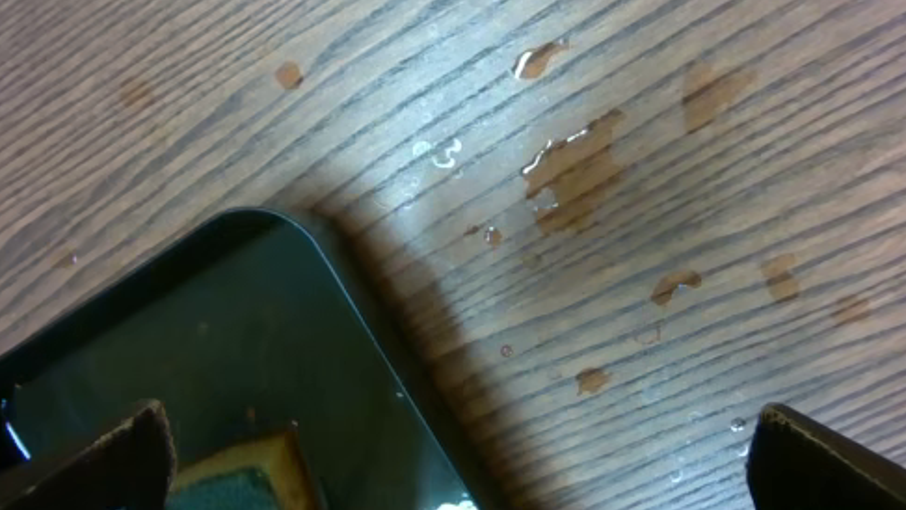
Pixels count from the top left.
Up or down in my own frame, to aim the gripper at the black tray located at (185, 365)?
Down
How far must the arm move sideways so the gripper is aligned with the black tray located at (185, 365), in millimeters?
Left: 110 mm
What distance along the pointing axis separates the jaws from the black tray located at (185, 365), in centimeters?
12.0 cm
